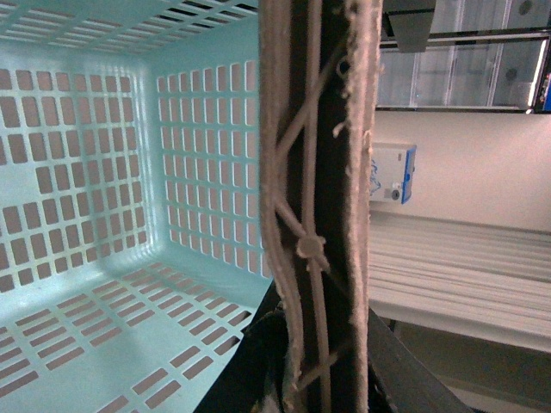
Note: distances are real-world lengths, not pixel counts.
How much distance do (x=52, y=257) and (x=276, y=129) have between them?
31.8 cm

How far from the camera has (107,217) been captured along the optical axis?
342 mm

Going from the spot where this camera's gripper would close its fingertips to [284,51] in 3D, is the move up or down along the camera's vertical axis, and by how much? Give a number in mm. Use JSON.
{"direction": "up", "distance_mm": 54}

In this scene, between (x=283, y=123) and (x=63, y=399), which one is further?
(x=63, y=399)

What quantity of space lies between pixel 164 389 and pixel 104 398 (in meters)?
0.04

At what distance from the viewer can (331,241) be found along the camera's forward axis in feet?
0.24

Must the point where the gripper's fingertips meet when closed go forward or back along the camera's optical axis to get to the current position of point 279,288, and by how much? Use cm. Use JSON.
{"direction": "back", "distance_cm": 3.1}

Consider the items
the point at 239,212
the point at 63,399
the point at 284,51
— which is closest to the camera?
the point at 284,51

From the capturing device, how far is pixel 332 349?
0.229 feet

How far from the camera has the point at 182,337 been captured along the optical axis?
28.4 cm

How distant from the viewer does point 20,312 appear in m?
0.29

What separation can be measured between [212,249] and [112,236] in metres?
0.10

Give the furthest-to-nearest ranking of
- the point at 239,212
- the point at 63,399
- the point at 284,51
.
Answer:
the point at 239,212 → the point at 63,399 → the point at 284,51

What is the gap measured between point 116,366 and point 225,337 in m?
0.08

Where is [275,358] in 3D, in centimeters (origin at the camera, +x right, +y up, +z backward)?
(0.0, -3.0, -7.1)

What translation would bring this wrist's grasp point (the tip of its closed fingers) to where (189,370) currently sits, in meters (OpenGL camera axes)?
(-0.073, -0.098, -0.155)

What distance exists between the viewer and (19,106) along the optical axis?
0.27 meters

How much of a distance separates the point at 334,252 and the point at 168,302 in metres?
0.28

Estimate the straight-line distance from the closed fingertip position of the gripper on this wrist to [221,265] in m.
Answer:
0.26

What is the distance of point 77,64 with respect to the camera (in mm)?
290

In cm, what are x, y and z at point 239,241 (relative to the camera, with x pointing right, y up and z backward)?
(-3.4, -2.9, -33.5)

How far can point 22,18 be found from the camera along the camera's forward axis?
8.42 inches

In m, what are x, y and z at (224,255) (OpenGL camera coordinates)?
(-0.052, -0.045, -0.351)

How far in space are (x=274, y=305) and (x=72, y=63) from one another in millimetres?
303

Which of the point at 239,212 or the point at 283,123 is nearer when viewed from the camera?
the point at 283,123

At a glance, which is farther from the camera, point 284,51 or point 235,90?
point 235,90

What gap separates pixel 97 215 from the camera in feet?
1.09
